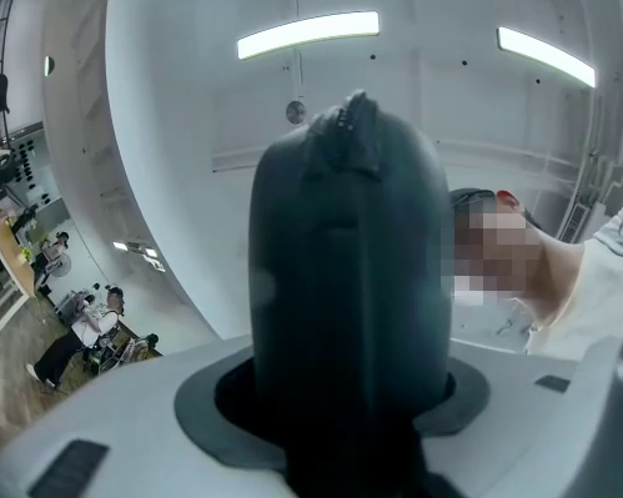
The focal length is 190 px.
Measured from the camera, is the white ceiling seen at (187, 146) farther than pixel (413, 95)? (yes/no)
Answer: Yes
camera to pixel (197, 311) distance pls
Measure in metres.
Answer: 2.631 metres
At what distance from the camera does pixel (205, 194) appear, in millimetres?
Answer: 2511 millimetres
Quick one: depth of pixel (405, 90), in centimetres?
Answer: 148.2 centimetres
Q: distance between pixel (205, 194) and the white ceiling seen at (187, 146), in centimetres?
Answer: 69.9 centimetres
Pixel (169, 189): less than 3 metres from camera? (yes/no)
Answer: Yes
